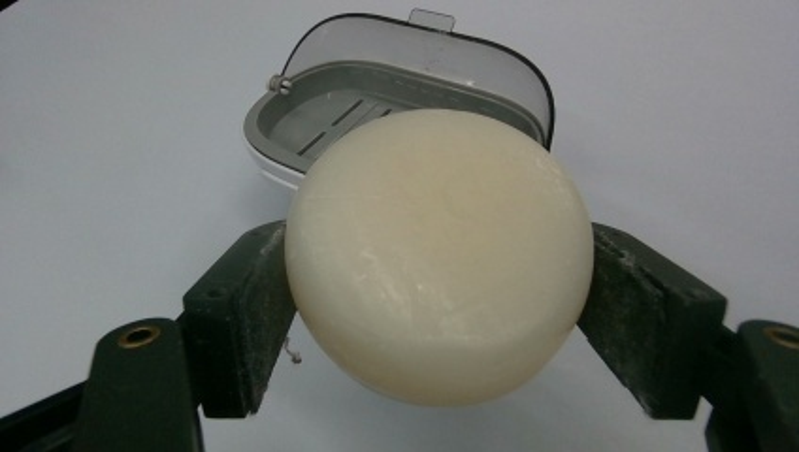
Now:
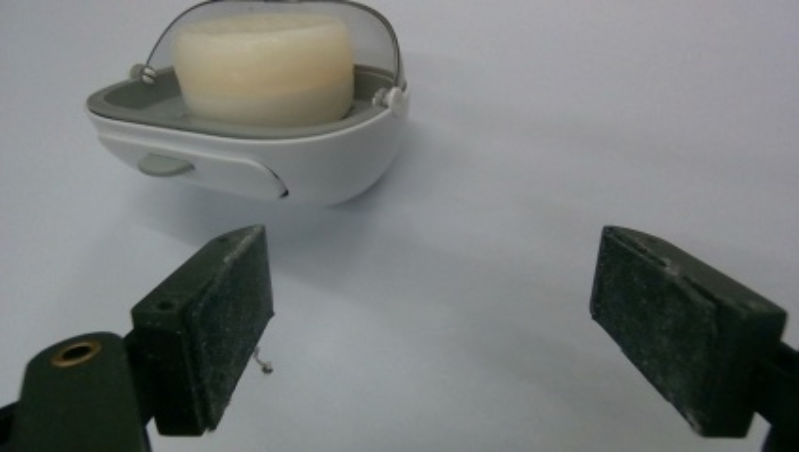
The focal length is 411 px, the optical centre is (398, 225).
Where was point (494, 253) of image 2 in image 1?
hidden
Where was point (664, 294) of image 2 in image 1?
on the gripper
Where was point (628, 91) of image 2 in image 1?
[751, 162]
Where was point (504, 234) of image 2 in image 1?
hidden
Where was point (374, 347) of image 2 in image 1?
hidden
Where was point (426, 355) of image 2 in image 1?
[548, 385]
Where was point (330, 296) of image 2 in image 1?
hidden
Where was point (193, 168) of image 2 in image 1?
moved
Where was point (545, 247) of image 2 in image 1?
hidden
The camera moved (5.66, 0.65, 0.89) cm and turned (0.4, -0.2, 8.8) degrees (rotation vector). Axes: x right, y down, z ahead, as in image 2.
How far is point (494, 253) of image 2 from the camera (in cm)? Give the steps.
Same point in image 1: hidden, so can't triangulate
Estimated depth ≈ 15.9 cm
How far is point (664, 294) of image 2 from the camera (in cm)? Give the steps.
Same point in image 1: it moves with the camera, so can't triangulate
Estimated depth ≈ 7.4 cm
